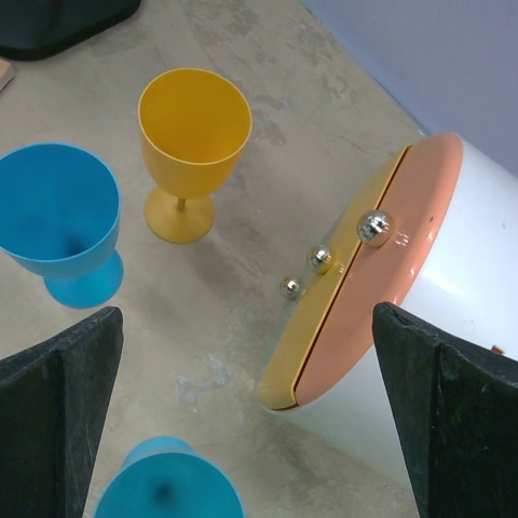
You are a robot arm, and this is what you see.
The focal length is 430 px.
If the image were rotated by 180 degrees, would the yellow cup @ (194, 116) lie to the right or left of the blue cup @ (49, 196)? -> Left.
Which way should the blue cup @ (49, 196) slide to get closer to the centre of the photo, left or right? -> Right.
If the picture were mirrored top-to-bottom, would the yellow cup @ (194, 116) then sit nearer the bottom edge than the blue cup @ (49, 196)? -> Yes.
